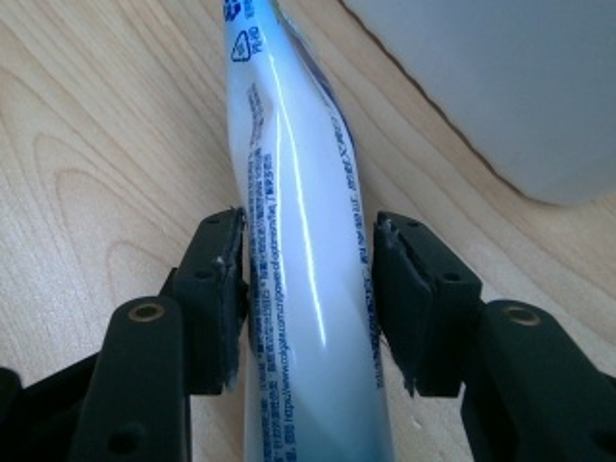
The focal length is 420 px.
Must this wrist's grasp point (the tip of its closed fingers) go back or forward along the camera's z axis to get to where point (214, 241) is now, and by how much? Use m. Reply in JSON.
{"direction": "back", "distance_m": 0.027}

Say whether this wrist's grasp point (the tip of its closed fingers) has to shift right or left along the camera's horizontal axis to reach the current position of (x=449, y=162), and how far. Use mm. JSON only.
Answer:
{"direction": "right", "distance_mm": 46}

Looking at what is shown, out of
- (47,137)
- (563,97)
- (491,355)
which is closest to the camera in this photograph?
(491,355)

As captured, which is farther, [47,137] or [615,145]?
[47,137]

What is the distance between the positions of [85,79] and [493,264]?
144mm

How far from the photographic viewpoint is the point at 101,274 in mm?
117

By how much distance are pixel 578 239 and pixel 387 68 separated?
0.272ft

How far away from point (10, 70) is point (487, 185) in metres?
0.161

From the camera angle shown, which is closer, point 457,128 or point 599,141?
point 599,141

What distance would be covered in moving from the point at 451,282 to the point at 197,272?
0.146ft

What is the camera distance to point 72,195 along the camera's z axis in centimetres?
12.2

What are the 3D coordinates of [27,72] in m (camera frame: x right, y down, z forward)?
(-0.093, -0.053, 0.131)

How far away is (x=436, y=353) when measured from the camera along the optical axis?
78 millimetres

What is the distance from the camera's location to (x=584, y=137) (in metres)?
0.107

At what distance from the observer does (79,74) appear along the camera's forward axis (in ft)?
0.436

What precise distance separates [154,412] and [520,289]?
4.61 inches

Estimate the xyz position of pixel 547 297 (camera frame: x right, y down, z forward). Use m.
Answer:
(0.072, 0.020, 0.133)

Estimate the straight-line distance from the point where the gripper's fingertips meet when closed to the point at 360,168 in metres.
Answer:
0.039

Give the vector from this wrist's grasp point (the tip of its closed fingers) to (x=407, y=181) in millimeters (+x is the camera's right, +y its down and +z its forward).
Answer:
(32, -22, 24)

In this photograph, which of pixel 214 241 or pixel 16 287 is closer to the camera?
pixel 214 241

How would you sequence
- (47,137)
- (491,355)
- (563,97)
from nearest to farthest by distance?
(491,355) < (563,97) < (47,137)

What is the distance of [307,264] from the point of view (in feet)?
0.268

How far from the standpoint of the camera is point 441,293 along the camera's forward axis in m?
0.074

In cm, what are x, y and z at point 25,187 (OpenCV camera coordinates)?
(-8.6, -1.3, 12.1)

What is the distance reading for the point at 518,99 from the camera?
0.114m

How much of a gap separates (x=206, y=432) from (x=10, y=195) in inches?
3.58

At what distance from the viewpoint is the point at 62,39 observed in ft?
0.445
